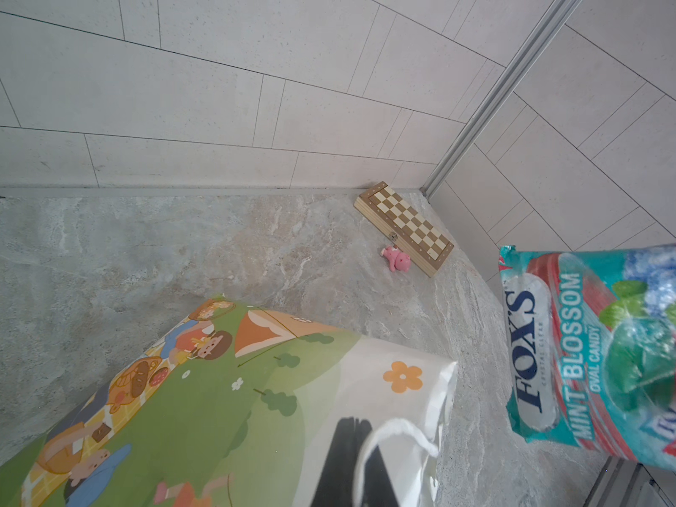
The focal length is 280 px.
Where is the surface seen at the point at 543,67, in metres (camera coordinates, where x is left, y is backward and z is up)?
(-0.462, -0.637, 0.386)

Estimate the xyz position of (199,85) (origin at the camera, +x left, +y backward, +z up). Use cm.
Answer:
(20.2, -43.8, 22.9)

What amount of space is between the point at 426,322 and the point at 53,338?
1.784 ft

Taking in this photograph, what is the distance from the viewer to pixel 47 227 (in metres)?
0.395

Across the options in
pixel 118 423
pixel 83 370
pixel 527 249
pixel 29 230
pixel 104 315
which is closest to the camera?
pixel 118 423

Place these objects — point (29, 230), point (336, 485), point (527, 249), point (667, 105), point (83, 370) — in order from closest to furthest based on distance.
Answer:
point (336, 485) < point (83, 370) < point (29, 230) < point (667, 105) < point (527, 249)

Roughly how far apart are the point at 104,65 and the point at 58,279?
0.834 ft

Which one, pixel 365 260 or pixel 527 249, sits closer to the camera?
pixel 365 260

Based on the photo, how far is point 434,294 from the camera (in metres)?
0.607

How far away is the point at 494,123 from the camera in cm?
73.4

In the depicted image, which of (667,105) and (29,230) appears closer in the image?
(29,230)

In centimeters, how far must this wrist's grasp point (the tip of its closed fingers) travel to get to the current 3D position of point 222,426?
13.9

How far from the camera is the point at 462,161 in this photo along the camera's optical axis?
81.6 cm

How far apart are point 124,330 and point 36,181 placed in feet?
0.890

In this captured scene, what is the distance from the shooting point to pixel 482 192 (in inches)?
30.61

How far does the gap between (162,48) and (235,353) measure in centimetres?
38.3

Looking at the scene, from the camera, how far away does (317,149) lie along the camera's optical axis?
621 millimetres

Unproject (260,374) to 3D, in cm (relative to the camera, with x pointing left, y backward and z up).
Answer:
(5.9, -21.5, -8.7)

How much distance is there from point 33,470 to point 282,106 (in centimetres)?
51.6

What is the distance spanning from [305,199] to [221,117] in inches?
8.29

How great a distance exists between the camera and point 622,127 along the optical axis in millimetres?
543

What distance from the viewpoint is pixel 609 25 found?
54.7 cm

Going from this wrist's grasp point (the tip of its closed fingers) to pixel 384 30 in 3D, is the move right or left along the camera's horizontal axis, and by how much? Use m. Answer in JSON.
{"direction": "right", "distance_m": 0.077}

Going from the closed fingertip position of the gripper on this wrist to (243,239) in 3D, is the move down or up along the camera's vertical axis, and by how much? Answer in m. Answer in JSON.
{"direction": "up", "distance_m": 0.077}

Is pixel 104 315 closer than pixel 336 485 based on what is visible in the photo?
No

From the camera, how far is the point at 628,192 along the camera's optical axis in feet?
1.786

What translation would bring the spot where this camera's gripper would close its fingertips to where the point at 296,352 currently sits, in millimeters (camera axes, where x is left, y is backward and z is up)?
(35, -131, -18)
